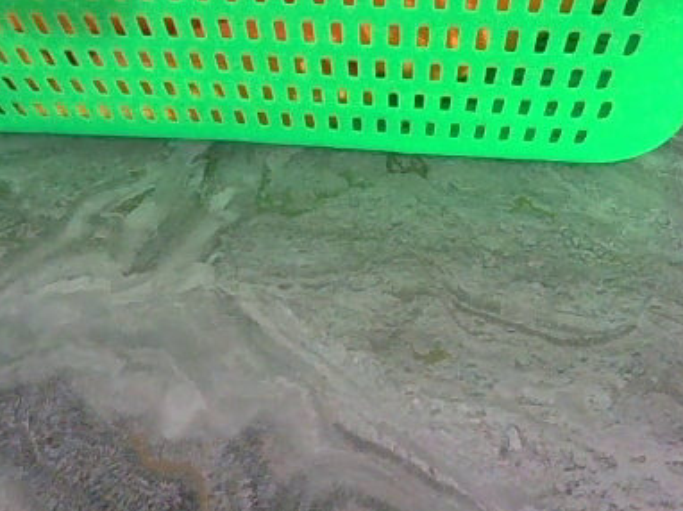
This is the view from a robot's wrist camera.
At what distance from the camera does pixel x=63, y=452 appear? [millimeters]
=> 168
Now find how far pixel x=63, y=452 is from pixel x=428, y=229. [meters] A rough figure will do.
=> 0.12
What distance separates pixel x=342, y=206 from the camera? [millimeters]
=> 220
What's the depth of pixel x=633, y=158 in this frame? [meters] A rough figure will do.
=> 0.23
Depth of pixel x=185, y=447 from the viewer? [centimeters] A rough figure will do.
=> 17
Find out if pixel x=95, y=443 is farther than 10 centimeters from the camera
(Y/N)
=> Y
